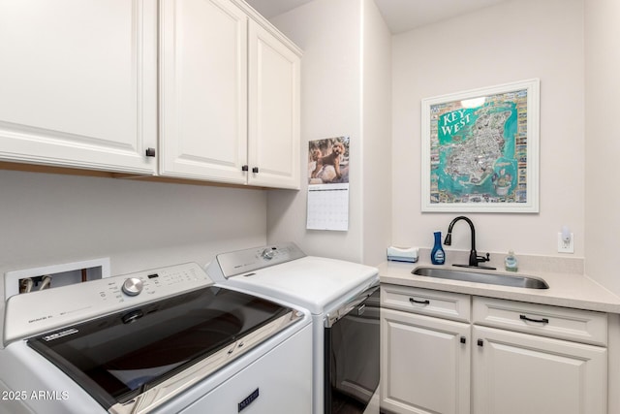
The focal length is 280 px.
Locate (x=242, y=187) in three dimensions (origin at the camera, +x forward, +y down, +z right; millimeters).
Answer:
(1780, -122, -423)

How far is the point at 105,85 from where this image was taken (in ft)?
2.91

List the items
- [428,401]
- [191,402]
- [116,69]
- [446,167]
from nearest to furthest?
1. [191,402]
2. [116,69]
3. [428,401]
4. [446,167]

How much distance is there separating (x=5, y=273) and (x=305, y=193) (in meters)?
1.38

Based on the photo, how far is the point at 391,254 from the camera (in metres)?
2.06

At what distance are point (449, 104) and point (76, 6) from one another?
2.09 m

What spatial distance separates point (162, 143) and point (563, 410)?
81.4 inches

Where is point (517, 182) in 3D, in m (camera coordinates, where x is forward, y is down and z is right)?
(1.85, -0.16, 1.35)

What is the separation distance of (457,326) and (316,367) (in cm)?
88

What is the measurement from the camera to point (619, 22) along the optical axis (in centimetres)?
126

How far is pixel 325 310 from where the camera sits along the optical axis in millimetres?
1077

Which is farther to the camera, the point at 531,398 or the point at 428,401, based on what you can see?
the point at 428,401

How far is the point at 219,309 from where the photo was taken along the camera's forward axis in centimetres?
100

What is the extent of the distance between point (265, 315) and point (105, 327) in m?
0.47

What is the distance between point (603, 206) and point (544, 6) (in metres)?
1.33

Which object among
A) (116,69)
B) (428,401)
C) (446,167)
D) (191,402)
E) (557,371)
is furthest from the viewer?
(446,167)

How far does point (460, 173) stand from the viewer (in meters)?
2.01

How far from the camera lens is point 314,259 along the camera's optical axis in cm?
170

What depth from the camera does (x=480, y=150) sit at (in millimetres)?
1949

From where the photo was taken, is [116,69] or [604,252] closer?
[116,69]

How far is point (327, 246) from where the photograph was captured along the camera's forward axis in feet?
5.89

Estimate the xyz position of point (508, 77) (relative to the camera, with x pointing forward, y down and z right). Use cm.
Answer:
(189, -87, 132)

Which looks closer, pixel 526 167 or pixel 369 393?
pixel 369 393
